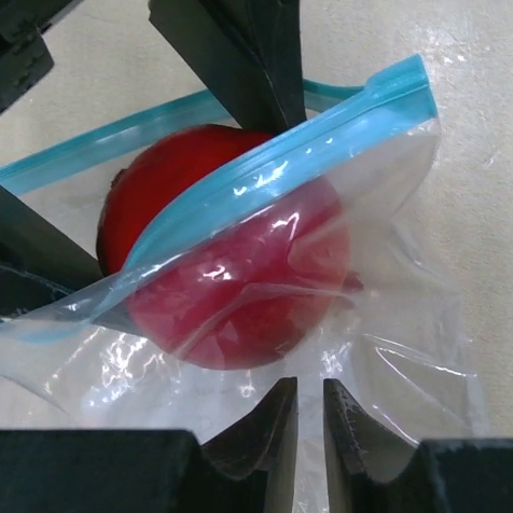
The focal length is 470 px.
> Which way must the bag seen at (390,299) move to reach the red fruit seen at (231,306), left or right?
left
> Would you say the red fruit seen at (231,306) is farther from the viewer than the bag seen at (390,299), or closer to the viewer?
closer
